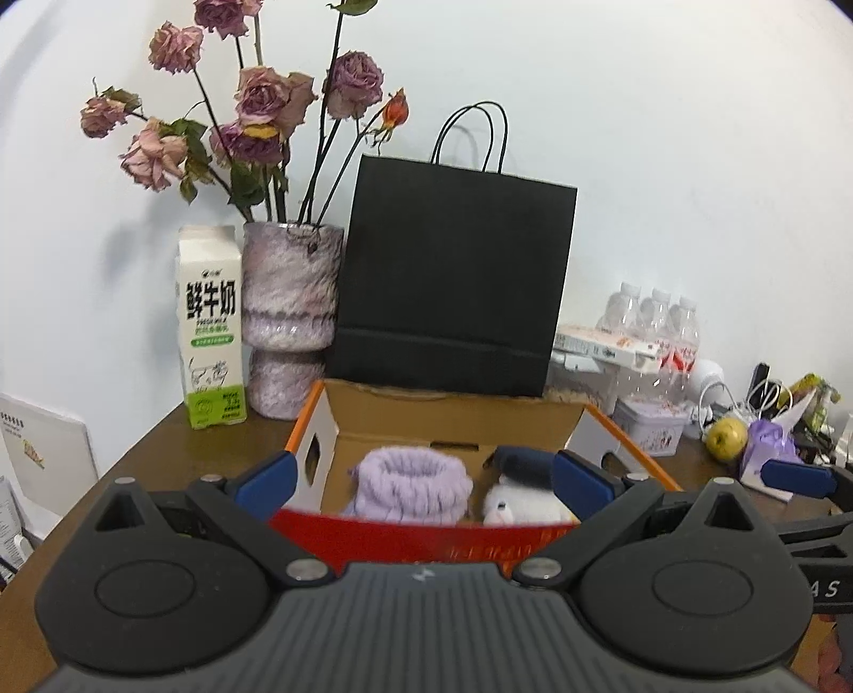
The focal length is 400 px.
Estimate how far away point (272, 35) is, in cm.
42.6
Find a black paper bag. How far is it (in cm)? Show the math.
Location: (451, 280)
Endpoints: (434, 389), (469, 170)
Size in the image = sqrt((469 - 434)**2 + (389 - 170)**2) = 222 px
Real size ~ 25.8 cm
Depth = focal length * real size / size in the image = 400 * 25.8 / 222 = 46.5 cm
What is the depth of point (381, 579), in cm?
5.6
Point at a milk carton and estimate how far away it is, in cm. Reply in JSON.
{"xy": [208, 254], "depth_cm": 37.9}
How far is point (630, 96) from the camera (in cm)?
47.3
